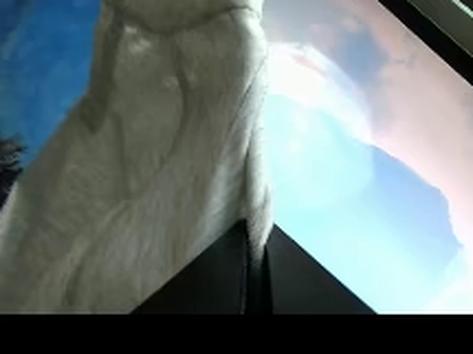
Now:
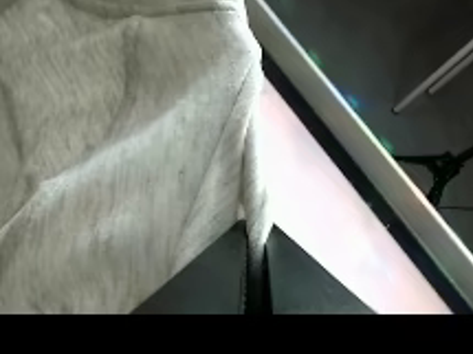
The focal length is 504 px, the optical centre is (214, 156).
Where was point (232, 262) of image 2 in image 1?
on the gripper
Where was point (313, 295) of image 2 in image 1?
on the gripper
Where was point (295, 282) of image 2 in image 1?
on the gripper
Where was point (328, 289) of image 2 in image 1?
on the gripper
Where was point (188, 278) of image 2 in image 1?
on the gripper
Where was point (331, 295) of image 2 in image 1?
on the gripper
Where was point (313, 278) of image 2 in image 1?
on the gripper
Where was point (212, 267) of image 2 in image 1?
on the gripper
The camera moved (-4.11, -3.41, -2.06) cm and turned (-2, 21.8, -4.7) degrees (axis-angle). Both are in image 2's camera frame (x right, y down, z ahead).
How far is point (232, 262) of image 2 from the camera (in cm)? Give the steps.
In image 1: it moves with the camera, so can't triangulate
Depth by eye ≈ 12.9 cm
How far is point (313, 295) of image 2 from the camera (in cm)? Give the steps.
In image 1: it moves with the camera, so can't triangulate
Depth by eye ≈ 11.1 cm
